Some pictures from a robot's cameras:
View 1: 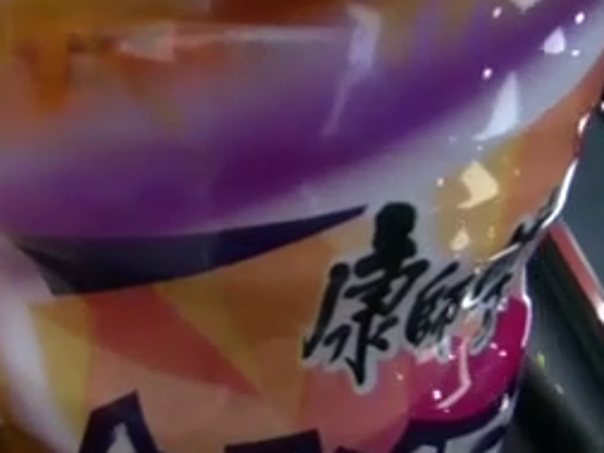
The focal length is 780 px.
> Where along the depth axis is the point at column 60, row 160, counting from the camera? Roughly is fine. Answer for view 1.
6 centimeters
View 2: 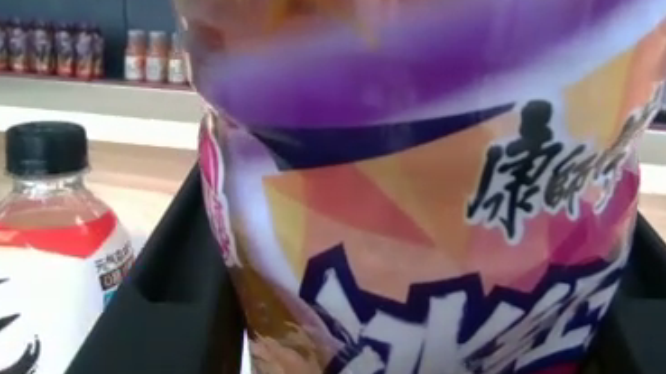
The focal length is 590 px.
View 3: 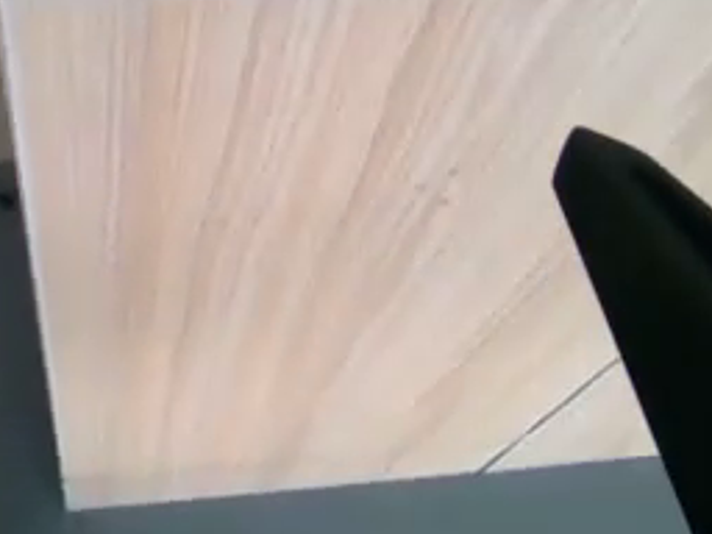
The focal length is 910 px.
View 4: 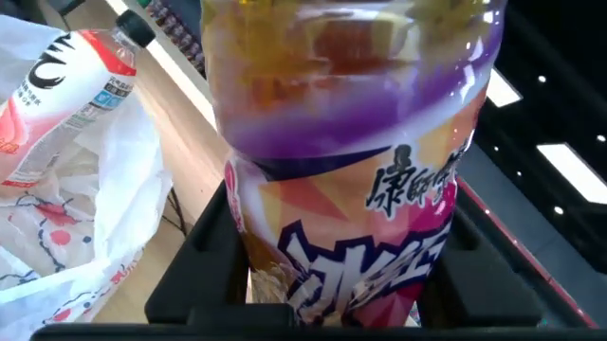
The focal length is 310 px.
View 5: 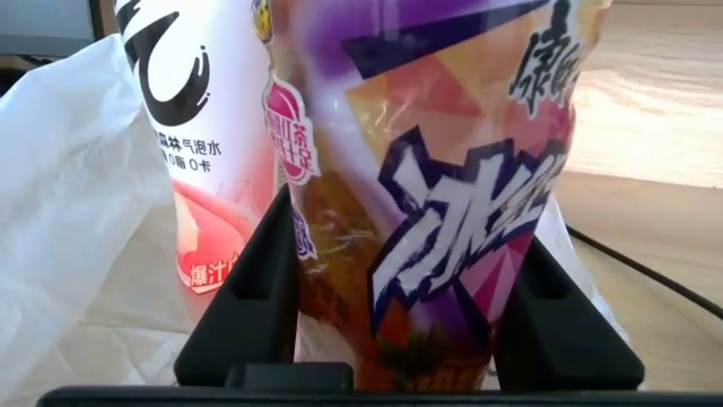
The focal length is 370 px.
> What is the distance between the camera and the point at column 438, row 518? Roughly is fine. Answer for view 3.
108 centimeters
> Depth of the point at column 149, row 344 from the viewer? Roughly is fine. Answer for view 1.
6 centimeters
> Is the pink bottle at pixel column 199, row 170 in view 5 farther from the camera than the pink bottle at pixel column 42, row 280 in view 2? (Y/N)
N
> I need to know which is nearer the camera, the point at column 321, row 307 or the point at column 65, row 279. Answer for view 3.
The point at column 65, row 279
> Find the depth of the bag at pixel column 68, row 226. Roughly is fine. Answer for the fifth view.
16 centimeters
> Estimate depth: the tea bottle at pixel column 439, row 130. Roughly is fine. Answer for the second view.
6 centimeters
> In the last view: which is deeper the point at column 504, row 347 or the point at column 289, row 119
The point at column 504, row 347
